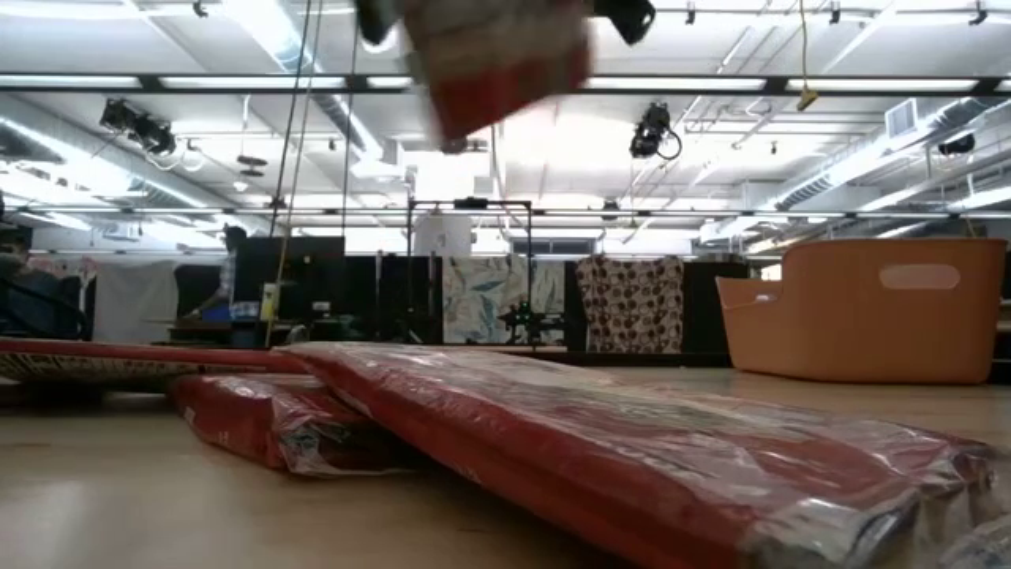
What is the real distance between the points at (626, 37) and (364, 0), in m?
0.25
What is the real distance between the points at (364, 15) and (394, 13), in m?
0.04
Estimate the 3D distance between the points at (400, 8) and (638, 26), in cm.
21.1
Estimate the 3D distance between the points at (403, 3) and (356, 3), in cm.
5.6
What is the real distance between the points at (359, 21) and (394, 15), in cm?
3.4
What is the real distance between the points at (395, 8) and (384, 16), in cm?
1.2
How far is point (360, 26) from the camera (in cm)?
39.8
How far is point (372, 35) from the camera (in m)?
0.40
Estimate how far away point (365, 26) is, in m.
0.40
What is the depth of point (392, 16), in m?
0.41
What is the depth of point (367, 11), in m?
0.38
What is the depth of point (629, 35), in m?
0.48
